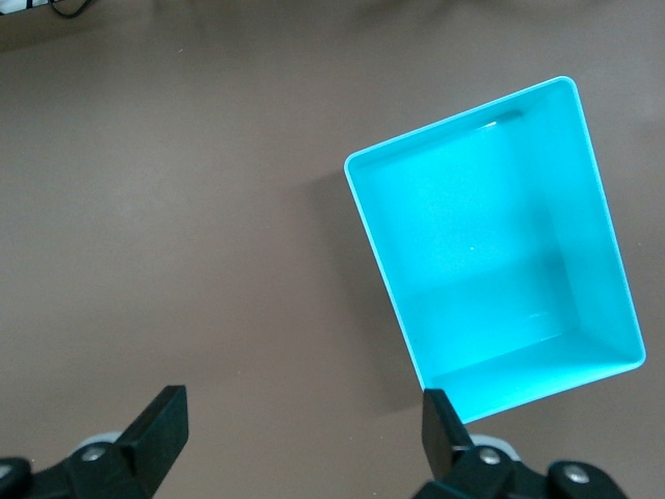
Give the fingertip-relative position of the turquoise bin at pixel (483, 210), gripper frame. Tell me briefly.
Move the gripper 20.3 cm to the right, 7.1 cm up and 35.4 cm forward.
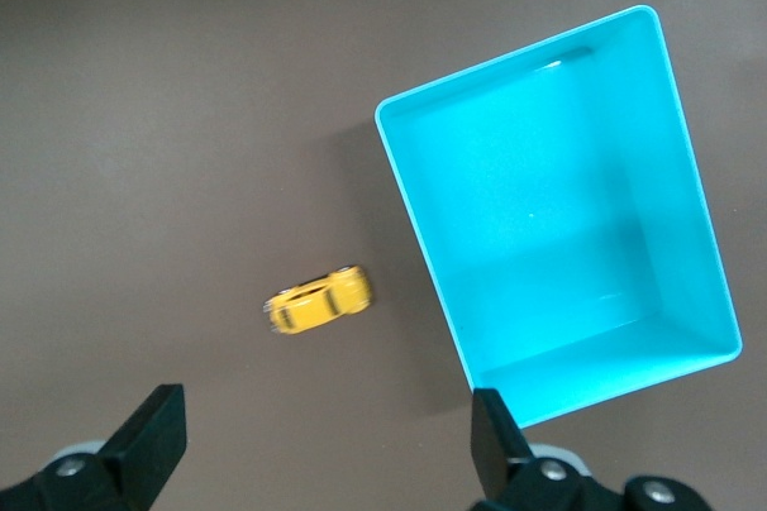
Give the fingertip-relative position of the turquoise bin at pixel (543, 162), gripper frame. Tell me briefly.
Move the gripper 19.9 cm to the right, 8.0 cm up and 35.4 cm forward.
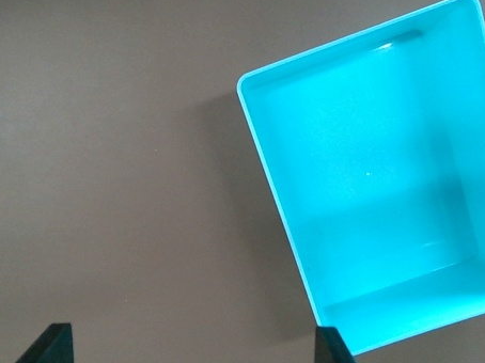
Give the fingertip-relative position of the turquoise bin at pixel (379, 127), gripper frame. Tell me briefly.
Move the gripper 20.3 cm to the right, 9.0 cm up and 35.0 cm forward.
